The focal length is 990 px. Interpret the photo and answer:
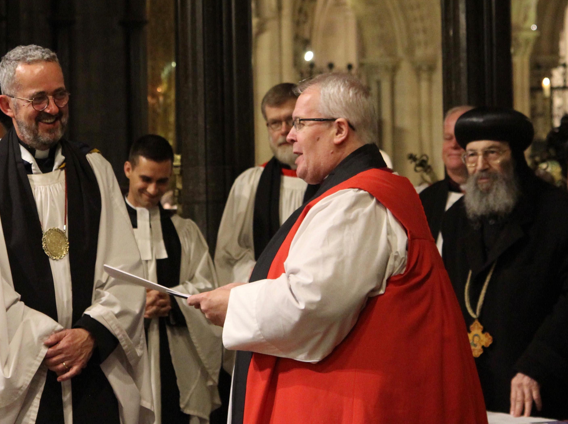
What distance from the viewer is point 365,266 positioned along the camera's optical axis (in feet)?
8.10

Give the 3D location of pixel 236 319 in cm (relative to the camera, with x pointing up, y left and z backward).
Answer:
(-28, 12, -256)

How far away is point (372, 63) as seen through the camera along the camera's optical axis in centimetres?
1699

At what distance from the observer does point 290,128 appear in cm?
433

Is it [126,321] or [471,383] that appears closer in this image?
[471,383]

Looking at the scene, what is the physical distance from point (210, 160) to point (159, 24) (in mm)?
3977

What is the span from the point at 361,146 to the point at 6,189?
1.16 meters

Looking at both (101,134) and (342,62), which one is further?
(342,62)

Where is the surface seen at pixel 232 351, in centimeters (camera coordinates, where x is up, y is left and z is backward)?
(-65, 24, -460)

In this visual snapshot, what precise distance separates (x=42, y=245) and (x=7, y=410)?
0.52 meters

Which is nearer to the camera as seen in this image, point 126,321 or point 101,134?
point 126,321

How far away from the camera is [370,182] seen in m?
2.56

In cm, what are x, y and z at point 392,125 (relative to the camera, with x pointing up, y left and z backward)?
(145, -182, -1667)

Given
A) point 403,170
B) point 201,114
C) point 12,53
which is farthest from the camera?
point 403,170

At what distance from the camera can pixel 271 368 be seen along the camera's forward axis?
261 cm

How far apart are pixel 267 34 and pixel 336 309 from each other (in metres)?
11.9

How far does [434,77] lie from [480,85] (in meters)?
11.4

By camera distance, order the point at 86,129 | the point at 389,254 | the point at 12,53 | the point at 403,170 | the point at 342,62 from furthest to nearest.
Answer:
the point at 342,62, the point at 403,170, the point at 86,129, the point at 12,53, the point at 389,254

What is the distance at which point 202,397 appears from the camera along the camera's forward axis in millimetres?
4342

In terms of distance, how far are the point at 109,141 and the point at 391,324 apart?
6.59 meters

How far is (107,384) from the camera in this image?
3161 millimetres

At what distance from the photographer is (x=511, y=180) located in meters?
3.75

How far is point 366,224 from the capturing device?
251 cm
